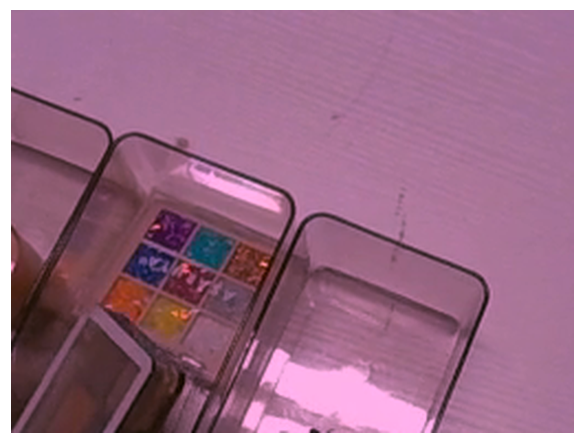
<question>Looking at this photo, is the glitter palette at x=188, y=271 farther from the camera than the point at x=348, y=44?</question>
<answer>no</answer>
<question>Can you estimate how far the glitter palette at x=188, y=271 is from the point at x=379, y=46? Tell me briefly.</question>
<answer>About 14.8 cm, straight-line.</answer>
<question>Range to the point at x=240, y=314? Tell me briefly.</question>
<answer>The point at x=240, y=314 sits about 36.8 cm away.</answer>
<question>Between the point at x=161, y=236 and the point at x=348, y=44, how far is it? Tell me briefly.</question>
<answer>Around 13.4 cm.</answer>
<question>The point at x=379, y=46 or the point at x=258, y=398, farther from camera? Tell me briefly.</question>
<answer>The farther one is the point at x=379, y=46.</answer>
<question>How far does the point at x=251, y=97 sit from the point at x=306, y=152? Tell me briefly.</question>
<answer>~3.9 cm</answer>
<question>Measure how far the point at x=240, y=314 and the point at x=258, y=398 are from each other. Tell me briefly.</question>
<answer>Estimated: 3.8 cm.</answer>
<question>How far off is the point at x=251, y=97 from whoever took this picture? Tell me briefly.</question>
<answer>Maybe 42.6 cm.</answer>
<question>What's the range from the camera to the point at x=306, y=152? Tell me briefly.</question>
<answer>Close to 41.5 cm.</answer>
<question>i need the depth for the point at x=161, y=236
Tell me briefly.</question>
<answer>It's about 38.7 cm away.</answer>
